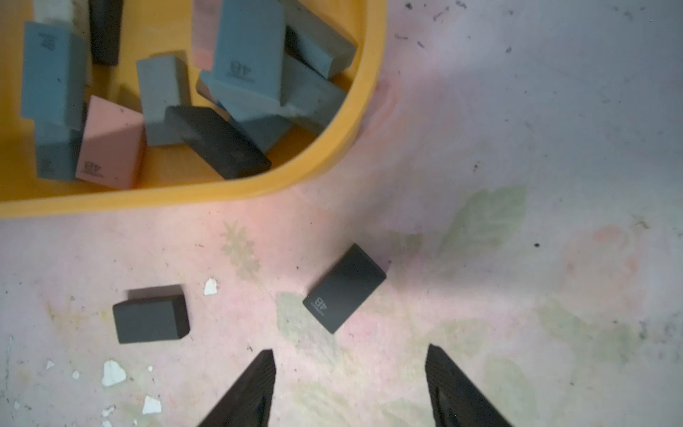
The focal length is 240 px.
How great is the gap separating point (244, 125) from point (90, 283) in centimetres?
16.3

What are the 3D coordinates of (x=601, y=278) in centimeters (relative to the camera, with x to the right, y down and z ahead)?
(13.4, 2.8, 12.4)

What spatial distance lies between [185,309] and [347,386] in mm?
114

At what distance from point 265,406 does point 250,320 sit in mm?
76

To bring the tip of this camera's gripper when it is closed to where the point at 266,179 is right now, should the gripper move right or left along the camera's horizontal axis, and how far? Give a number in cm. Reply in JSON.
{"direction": "left", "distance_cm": 2.5}

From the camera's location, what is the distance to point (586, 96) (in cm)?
12.0

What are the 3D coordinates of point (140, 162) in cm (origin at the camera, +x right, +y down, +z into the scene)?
(-12.7, -3.4, 14.9)

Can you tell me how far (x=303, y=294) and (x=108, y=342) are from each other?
0.150m

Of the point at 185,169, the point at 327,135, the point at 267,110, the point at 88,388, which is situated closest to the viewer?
the point at 327,135

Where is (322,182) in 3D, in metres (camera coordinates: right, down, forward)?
(-0.013, -0.021, 0.142)

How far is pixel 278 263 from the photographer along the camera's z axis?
5.84 inches

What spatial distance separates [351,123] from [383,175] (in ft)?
0.221

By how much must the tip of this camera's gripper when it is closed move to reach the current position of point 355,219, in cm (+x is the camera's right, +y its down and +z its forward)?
(0.6, -5.1, 4.5)

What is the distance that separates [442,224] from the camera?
0.134m

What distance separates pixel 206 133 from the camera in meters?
0.113

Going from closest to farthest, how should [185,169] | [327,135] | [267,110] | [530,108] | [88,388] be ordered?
[327,135] → [267,110] → [530,108] → [185,169] → [88,388]

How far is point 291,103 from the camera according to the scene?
0.109 m

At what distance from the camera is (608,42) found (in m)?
0.118

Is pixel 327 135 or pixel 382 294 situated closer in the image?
pixel 327 135

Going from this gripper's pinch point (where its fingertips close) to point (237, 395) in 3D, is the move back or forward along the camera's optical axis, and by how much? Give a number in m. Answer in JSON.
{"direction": "back", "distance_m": 0.026}

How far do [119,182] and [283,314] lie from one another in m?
0.122

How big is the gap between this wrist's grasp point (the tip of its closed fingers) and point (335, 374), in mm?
65

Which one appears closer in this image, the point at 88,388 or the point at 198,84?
the point at 198,84

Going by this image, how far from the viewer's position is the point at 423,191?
13.4 centimetres

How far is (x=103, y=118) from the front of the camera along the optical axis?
13.4cm

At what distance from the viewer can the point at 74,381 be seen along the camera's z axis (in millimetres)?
176
